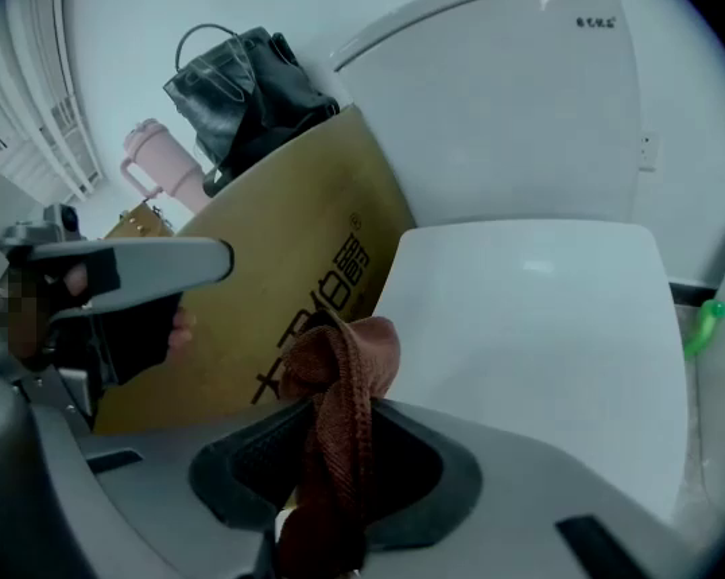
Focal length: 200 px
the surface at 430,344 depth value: 214 mm
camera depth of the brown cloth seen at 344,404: 82 mm
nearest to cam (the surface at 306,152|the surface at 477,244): the surface at 477,244
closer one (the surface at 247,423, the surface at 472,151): the surface at 247,423
